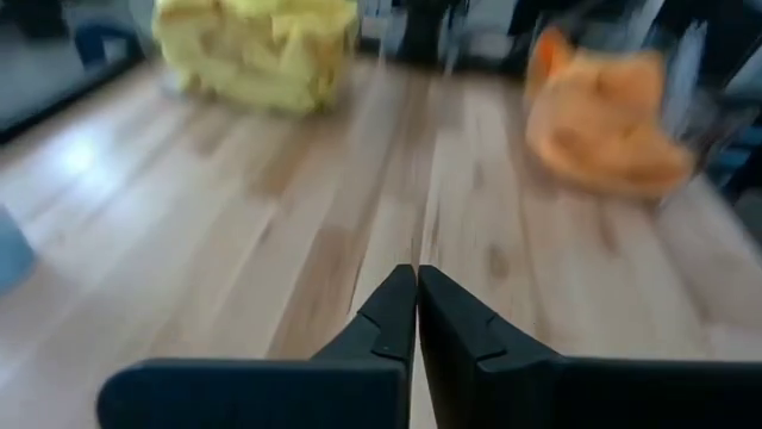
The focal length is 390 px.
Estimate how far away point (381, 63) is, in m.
0.614
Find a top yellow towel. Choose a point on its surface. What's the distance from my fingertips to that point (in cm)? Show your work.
Where the fingertips would meet: at (419, 285), depth ~ 11.0 cm
Top yellow towel: at (257, 51), depth ~ 42.7 cm
Ahead = object depth - fingertip depth = 42.7 - 11.0 = 31.7 cm
Right of the fingertips ~ -15.0 cm
Down from the fingertips ~ -20.4 cm
Total distance = sqrt(ahead**2 + right**2 + down**2) = sqrt(31.7**2 + (-15.0)**2 + (-20.4)**2) = 40.6 cm
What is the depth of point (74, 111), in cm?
42.6
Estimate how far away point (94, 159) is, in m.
0.370
